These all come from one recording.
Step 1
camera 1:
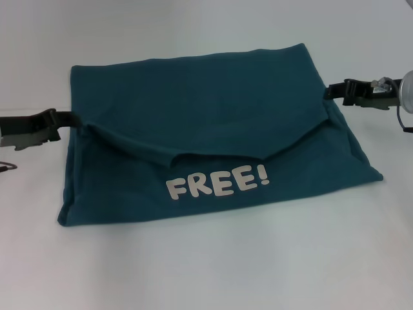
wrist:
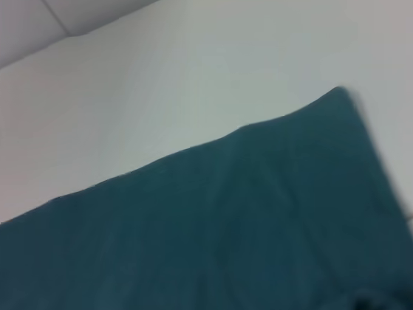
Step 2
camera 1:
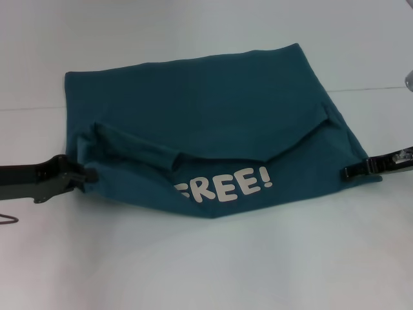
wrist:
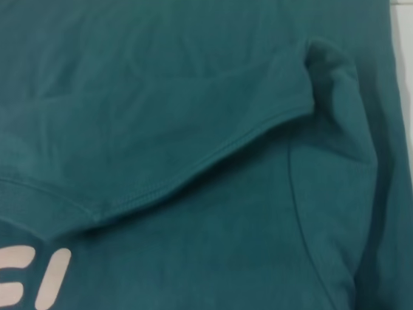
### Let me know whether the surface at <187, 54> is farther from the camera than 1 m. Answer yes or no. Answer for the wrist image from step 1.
no

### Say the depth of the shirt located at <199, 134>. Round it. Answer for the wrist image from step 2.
Estimated at 0.28 m.

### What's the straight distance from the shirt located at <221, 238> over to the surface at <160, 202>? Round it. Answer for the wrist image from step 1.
Approximately 0.09 m.

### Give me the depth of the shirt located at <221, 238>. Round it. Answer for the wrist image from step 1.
Close to 0.38 m.

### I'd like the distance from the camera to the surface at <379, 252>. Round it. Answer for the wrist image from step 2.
0.21 m from the camera.

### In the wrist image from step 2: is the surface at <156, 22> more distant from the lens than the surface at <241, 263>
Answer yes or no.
yes

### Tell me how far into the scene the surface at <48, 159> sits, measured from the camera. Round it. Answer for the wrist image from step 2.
Roughly 0.29 m from the viewpoint.

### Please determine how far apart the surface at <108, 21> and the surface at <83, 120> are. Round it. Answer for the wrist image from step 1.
Roughly 0.30 m in a straight line.

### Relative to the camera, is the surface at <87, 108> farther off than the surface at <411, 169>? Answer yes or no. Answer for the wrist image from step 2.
yes

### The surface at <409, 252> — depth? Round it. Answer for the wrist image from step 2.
The surface at <409, 252> sits about 0.21 m away.

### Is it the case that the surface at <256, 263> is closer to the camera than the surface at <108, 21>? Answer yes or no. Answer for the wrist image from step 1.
yes

